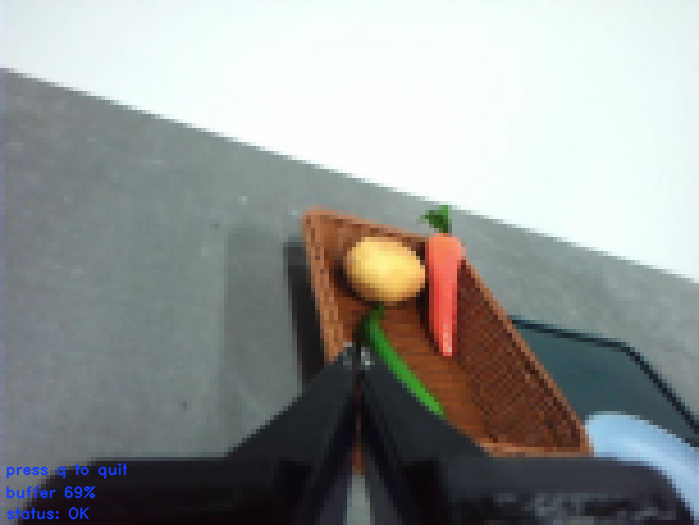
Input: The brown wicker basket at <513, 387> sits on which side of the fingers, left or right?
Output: The side of the gripper that the brown wicker basket at <513, 387> is on is the right.
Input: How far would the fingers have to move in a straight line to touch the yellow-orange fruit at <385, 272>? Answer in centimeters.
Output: Distance from the claw tips to the yellow-orange fruit at <385, 272> is estimated at 32.2cm.
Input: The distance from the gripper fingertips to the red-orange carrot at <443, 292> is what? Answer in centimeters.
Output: The gap between the jaw tips and the red-orange carrot at <443, 292> is about 35.7cm.
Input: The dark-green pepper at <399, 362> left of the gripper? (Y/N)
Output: N
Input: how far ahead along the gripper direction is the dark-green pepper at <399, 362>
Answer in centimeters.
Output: The approach-axis offset between the TCP and the dark-green pepper at <399, 362> is 21.3cm.
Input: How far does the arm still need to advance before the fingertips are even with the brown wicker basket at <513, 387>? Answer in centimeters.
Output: Along the tool axis, the brown wicker basket at <513, 387> sits beyond the tool tip by 23.2cm.
